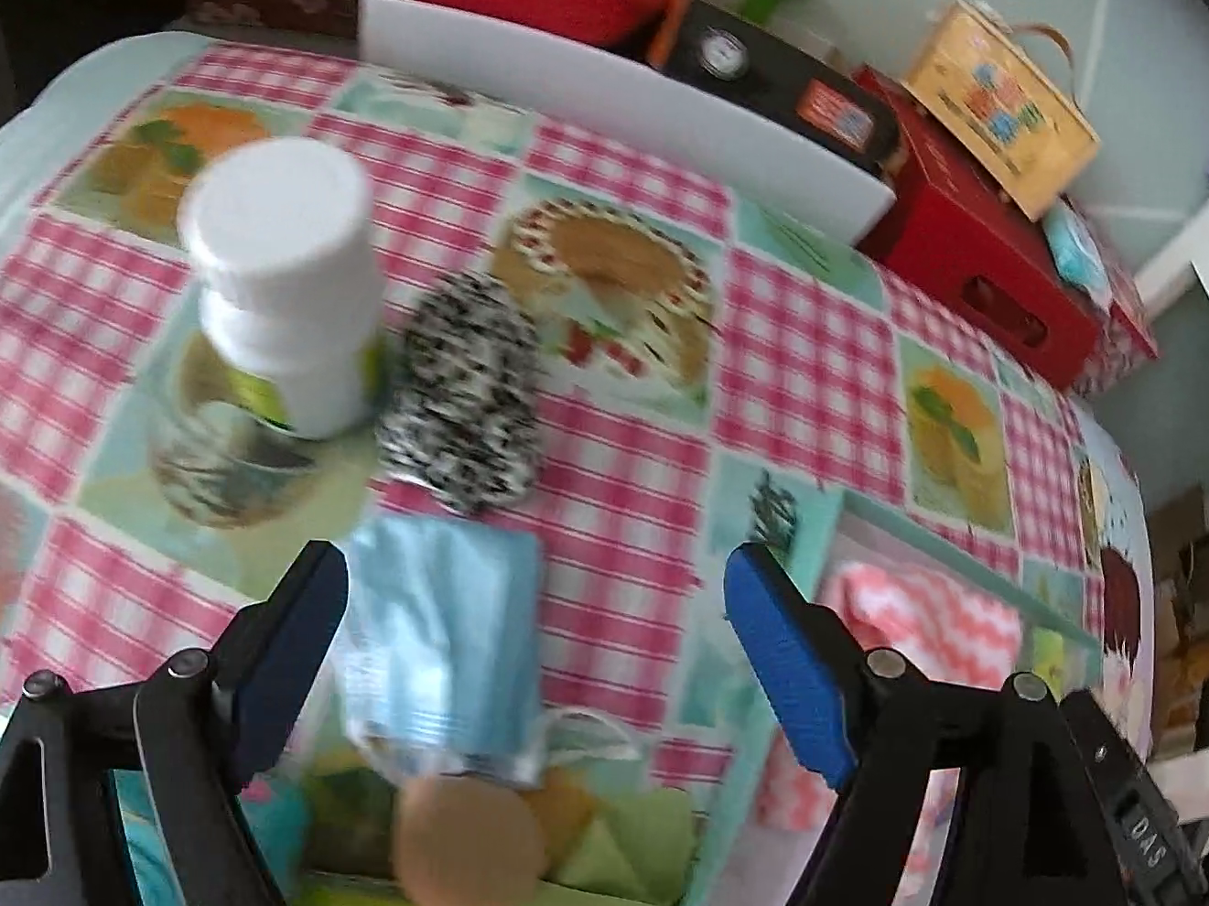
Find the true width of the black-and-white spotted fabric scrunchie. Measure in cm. 5.2
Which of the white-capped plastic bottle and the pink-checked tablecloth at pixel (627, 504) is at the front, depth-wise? white-capped plastic bottle
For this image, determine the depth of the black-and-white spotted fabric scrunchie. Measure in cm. 18.3
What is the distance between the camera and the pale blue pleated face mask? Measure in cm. 15.9
